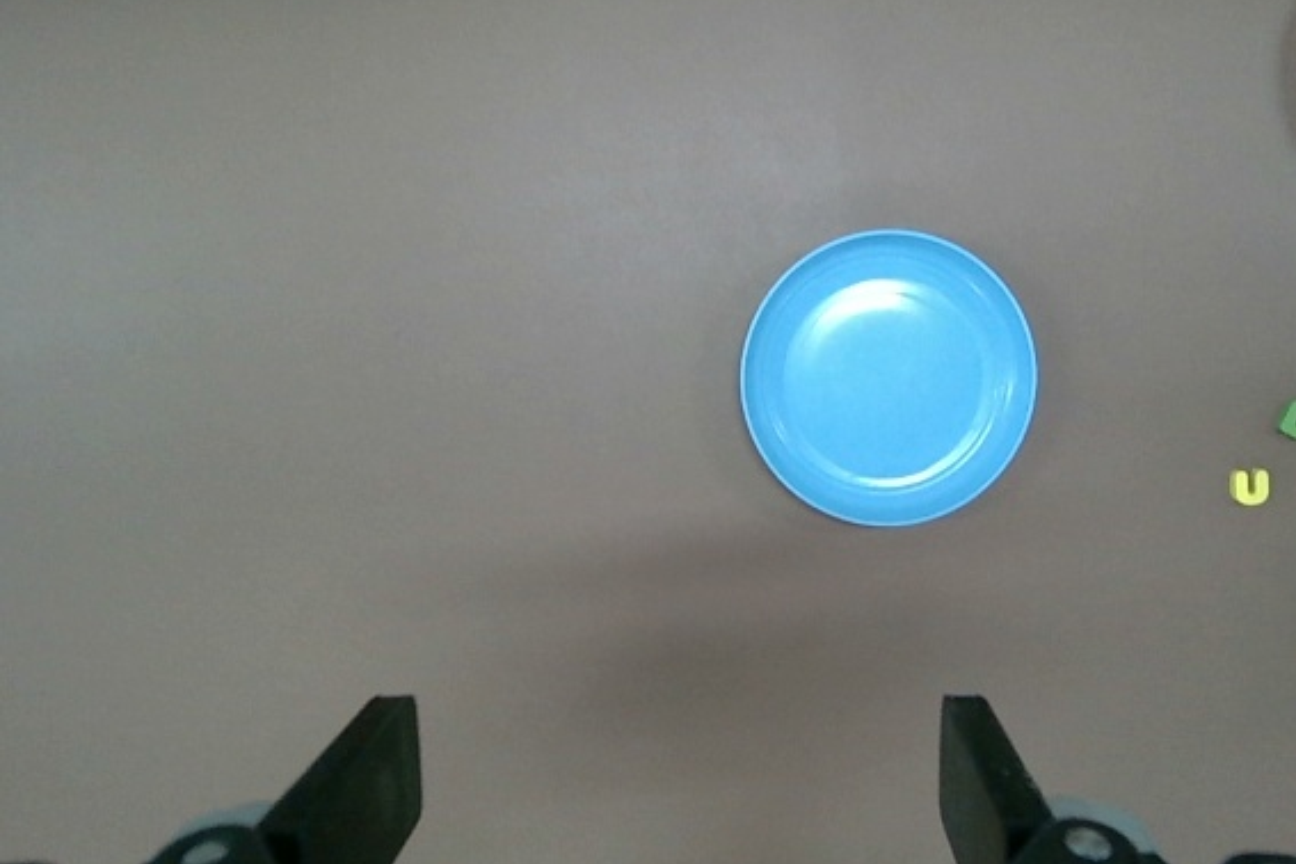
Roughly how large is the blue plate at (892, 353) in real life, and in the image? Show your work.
Actual size ~ 19.7 cm
Edges: (741, 378), (1036, 378)
Apparent size = 1036 - 741 = 295 px
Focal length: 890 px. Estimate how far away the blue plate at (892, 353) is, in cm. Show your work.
Depth = focal length * actual size / apparent size = 890 * 19.7 / 295 = 59.4 cm
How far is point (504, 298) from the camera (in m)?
0.610
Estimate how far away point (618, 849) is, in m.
0.633
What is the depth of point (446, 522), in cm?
61.9
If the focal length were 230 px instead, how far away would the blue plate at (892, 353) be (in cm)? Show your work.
Depth = focal length * actual size / apparent size = 230 * 19.7 / 295 = 15.4 cm
